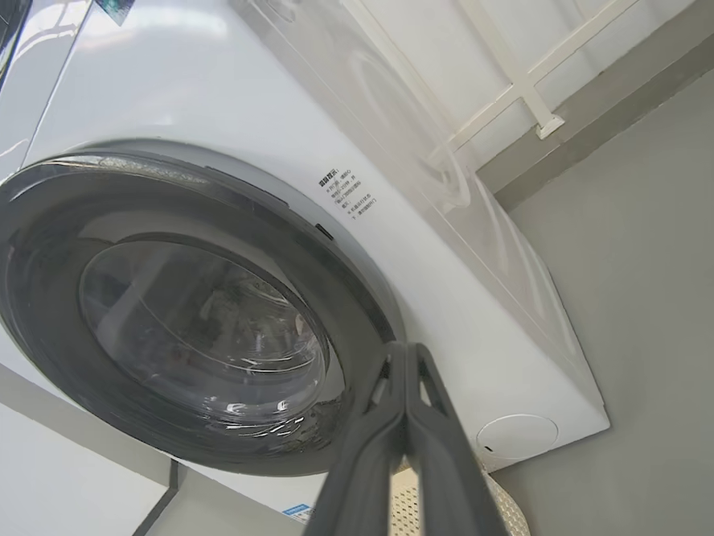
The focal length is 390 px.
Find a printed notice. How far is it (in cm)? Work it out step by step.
Position in the image: (341, 183)
Opposite edges: (330, 171), (364, 212)
Size in pixels = sqrt((364 - 330)^2 + (212 - 171)^2) = 53 px
Actual size ≈ 4.6 cm
Distance = focal length * actual size / size in pixels = 390 * 4.6 / 53 = 33.8 cm
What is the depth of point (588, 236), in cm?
80.3
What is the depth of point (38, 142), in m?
0.34
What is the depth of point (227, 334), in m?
0.52
